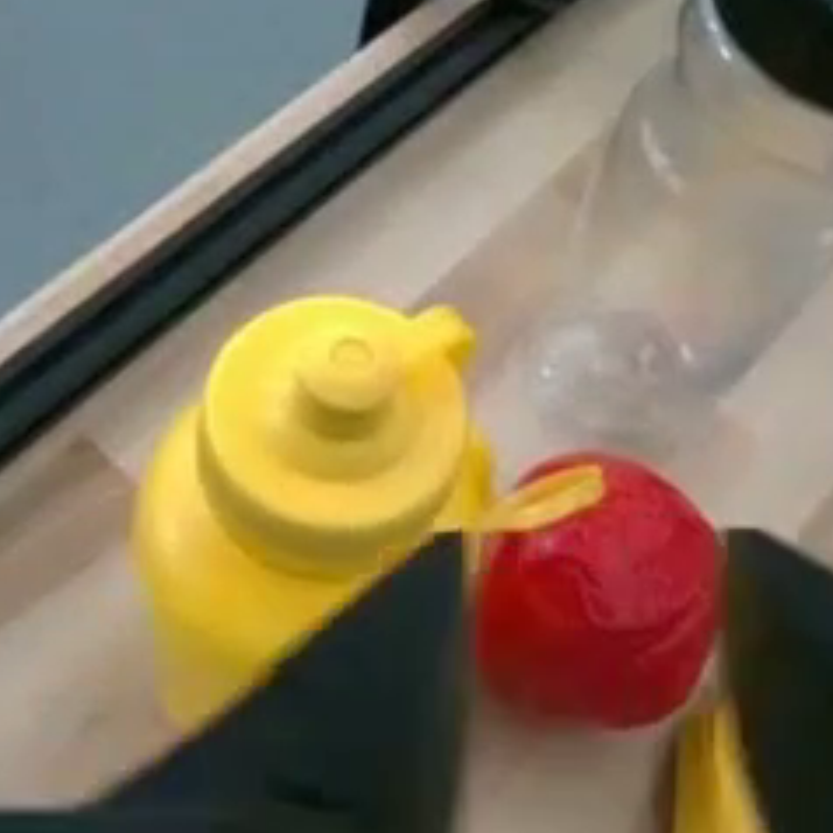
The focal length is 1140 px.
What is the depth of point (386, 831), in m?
0.06
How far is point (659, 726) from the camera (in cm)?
36.7
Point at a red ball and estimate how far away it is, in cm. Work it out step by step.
Position in the image: (596, 596)
Opposite edges: (580, 718), (620, 459)
Size in pixels = √((620 − 580)² + (718 − 459)²) = 262 px
True size ≈ 7.4 cm
Distance = focal length × true size ÷ size in pixels = 1140 × 7.4 ÷ 262 = 32.2 cm
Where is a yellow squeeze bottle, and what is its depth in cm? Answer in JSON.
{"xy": [323, 463], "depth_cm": 18.9}
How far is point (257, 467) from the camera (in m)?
0.19
